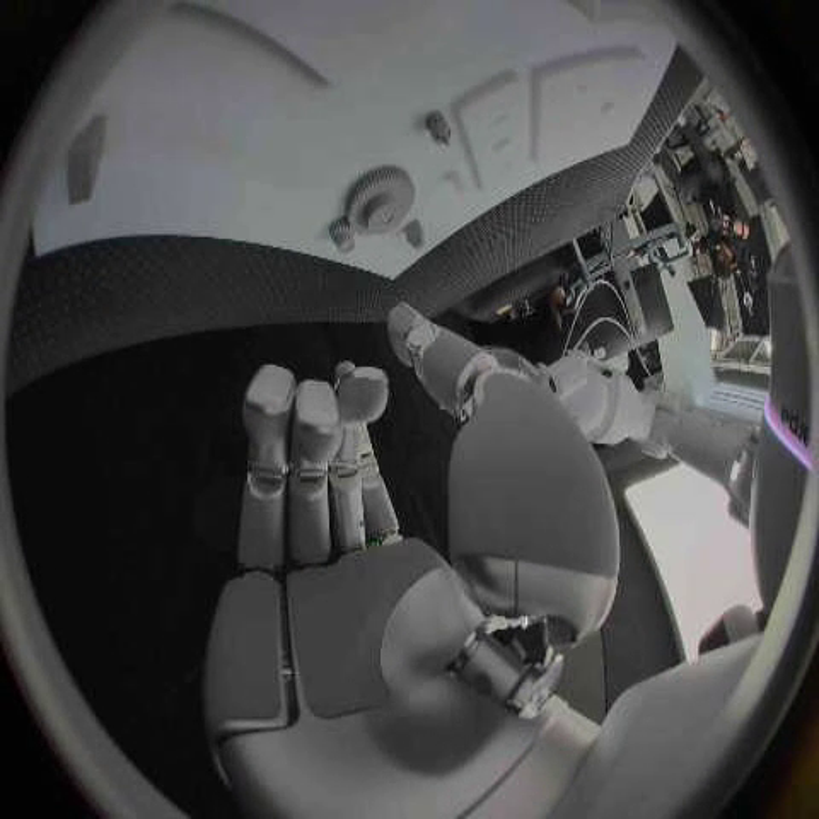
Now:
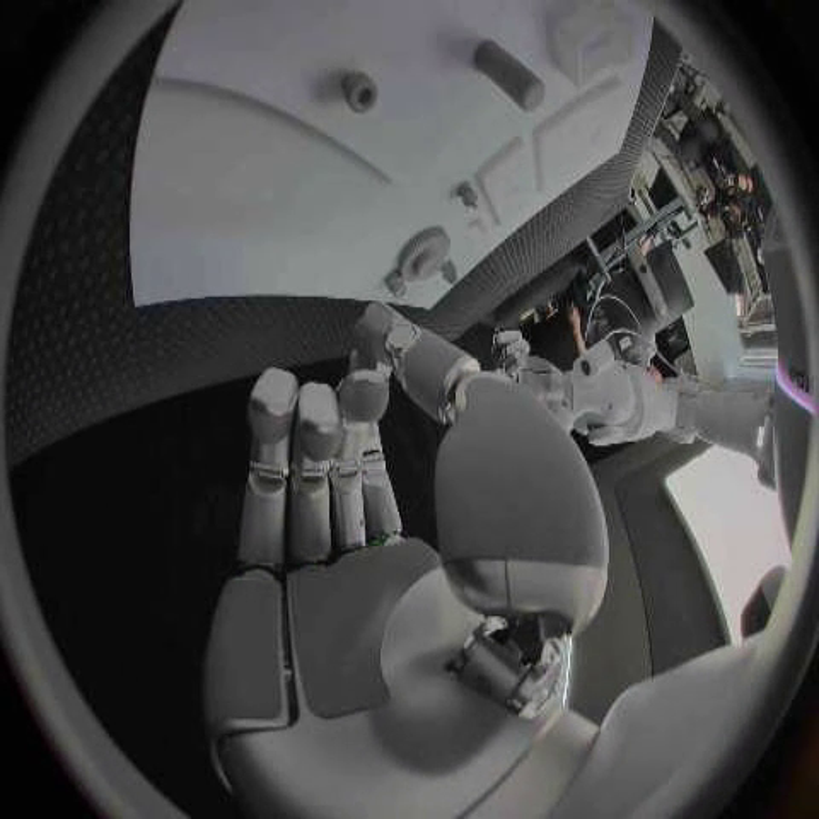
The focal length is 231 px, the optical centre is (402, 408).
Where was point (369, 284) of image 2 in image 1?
[311, 231]
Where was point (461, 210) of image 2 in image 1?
[430, 150]
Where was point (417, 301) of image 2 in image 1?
[372, 264]
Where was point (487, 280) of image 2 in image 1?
[462, 258]
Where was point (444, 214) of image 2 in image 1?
[408, 151]
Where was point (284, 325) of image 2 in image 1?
[203, 274]
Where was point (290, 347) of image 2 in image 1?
[218, 303]
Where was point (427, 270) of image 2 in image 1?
[377, 221]
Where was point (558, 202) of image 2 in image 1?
[553, 183]
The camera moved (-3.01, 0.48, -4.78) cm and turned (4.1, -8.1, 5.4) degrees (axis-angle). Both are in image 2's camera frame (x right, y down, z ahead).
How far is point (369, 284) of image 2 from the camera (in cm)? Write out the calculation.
In image 1: (311, 231)
Lens distortion: too large to triangulate
Depth by eye ≈ 23.4 cm
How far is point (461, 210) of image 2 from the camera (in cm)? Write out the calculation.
In image 1: (430, 150)
Lens distortion: too large to triangulate
Depth by eye ≈ 19.3 cm
